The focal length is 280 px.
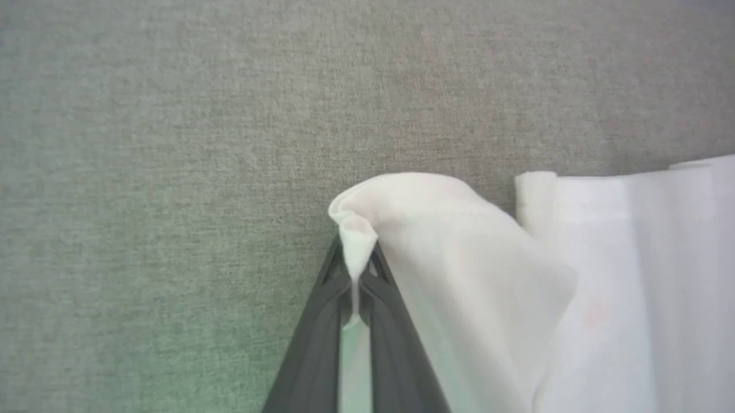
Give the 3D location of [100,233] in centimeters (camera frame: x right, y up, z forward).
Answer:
(-7.9, -0.5, 8.1)

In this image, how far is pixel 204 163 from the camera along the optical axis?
8.6 cm

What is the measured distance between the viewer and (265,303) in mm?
87

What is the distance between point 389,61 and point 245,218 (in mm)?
74

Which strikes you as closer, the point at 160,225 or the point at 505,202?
the point at 160,225

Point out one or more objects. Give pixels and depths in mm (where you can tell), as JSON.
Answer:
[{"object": "garment", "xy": [459, 258]}, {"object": "grey cloth-covered table", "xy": [171, 115], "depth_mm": 86}]

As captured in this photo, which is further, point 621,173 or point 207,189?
point 621,173

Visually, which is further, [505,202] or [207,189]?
[505,202]

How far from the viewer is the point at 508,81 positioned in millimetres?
106

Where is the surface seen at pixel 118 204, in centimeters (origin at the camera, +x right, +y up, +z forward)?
(-7.4, 0.4, 8.2)

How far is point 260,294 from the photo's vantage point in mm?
87

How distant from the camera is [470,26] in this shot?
0.353 feet

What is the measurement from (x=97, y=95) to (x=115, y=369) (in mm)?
84

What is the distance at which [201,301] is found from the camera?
0.08 meters

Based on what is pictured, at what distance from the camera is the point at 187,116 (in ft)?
0.28

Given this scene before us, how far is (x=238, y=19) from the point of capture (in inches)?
3.74

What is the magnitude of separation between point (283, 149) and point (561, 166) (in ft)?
0.34
